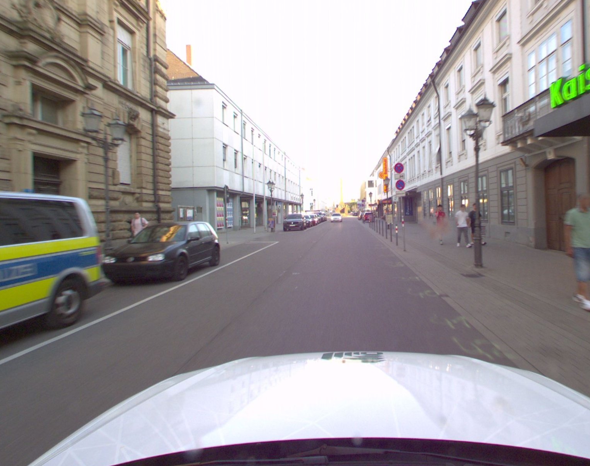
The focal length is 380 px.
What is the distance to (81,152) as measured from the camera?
50.3 ft

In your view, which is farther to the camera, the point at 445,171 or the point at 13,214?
the point at 445,171

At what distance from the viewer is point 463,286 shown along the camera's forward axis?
289 inches

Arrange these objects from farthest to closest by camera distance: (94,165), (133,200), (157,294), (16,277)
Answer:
(133,200), (94,165), (157,294), (16,277)

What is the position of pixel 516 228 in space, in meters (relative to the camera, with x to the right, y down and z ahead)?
(9.29, -0.17, 14.49)

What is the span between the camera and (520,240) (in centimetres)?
1424

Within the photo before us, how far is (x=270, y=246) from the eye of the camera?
18.6 meters

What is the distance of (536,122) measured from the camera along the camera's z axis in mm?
8770

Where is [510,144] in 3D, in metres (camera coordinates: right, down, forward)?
(8.27, -3.32, 13.12)

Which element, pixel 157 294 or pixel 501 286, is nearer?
pixel 501 286

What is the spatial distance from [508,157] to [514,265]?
7520 mm

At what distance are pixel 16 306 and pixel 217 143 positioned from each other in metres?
26.7

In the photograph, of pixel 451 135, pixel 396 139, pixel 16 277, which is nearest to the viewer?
pixel 16 277

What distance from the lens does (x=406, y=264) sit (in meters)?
10.5

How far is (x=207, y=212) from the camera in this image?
30634mm

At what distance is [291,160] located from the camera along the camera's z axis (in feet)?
229

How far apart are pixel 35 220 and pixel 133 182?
51.6 feet

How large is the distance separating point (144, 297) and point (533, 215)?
1314 centimetres

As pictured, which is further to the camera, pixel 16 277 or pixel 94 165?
pixel 94 165

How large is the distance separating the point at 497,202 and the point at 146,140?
59.1 ft

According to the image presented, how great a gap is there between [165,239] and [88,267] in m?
4.48

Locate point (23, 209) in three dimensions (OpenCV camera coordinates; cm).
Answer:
(-338, -32, 533)

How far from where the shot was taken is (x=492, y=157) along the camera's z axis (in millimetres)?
16570
